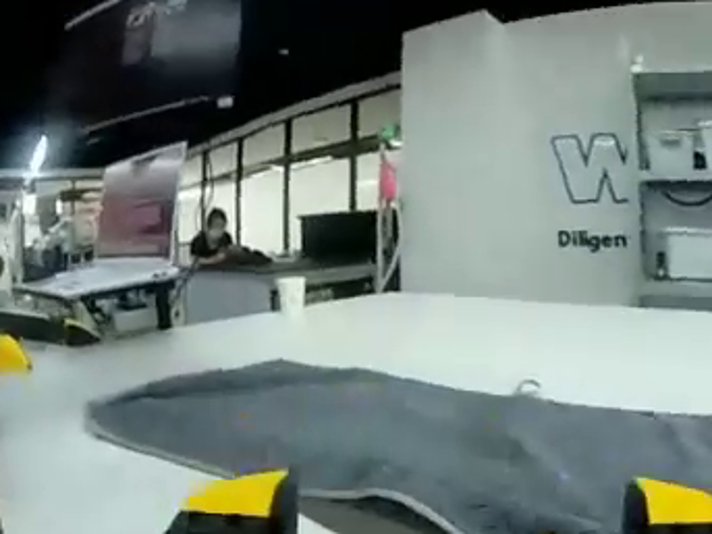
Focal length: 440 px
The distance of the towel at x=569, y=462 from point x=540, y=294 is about 2.66 m.
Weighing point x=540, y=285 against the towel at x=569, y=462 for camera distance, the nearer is the towel at x=569, y=462.
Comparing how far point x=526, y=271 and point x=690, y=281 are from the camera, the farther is point x=526, y=271.
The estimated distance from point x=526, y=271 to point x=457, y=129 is 1.11 m.
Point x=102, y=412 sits 0.40 m from the camera.
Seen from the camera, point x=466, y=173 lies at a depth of 2.95 m.
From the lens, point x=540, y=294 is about 2.72 m away.
